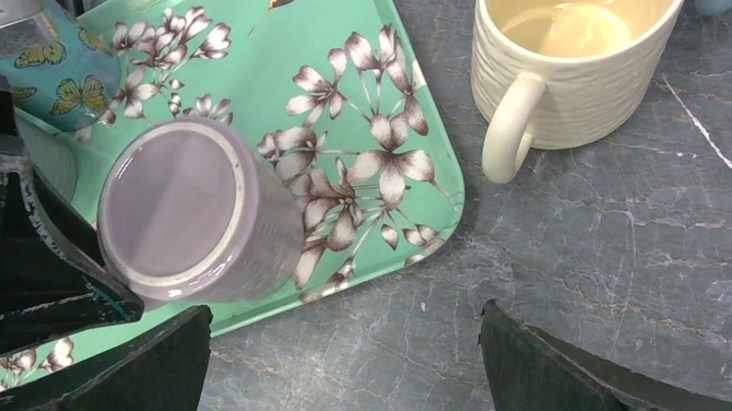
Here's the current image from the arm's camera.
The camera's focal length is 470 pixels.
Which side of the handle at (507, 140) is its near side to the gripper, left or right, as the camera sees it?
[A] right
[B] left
B
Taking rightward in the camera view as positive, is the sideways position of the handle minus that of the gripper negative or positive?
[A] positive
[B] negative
A
